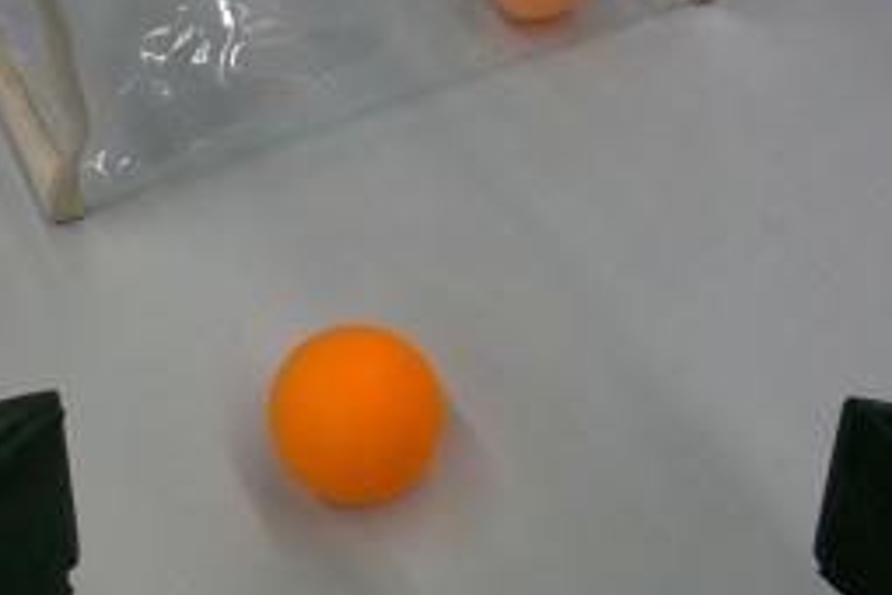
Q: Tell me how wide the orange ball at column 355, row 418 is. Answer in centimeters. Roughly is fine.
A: About 4 cm.
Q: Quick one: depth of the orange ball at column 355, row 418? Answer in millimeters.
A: The depth is 156 mm.
